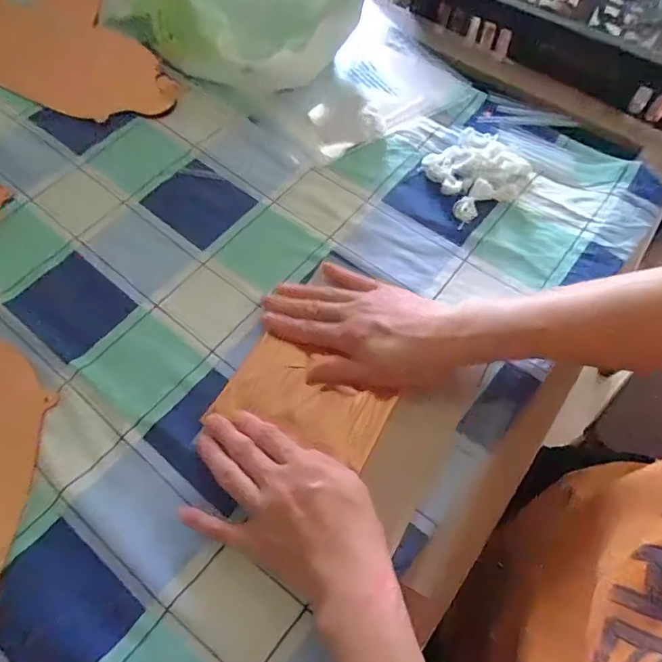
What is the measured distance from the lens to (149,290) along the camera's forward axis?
417mm

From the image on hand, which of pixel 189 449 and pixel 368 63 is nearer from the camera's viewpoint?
pixel 189 449

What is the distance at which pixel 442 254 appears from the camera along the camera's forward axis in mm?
437

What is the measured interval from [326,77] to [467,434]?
0.419m

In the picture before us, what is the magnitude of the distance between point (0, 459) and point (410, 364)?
30.5 cm

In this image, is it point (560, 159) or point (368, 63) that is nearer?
point (560, 159)

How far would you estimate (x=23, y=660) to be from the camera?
0.296 m

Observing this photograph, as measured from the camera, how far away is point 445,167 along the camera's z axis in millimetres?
467

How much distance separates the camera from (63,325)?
0.400 meters

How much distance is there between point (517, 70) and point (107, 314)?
516 millimetres

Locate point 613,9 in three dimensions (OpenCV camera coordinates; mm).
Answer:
(410, -466, 706)

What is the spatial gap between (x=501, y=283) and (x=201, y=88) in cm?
36.7

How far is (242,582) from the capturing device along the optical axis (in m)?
0.318

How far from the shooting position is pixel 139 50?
1.785 feet

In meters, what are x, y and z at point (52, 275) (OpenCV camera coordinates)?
(-0.242, -0.048, 0.422)

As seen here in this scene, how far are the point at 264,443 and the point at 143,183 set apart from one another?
295 mm

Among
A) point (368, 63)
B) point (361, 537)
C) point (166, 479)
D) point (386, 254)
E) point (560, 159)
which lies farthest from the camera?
point (368, 63)

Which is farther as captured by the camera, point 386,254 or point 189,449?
point 386,254

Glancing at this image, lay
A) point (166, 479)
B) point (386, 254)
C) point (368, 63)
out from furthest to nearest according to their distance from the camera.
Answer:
1. point (368, 63)
2. point (386, 254)
3. point (166, 479)

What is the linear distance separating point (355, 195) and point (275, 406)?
219mm

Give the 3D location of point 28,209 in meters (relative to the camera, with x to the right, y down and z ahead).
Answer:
(-0.282, -0.113, 0.454)

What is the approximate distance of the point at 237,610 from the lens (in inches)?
12.23

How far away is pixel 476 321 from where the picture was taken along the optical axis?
1.142ft
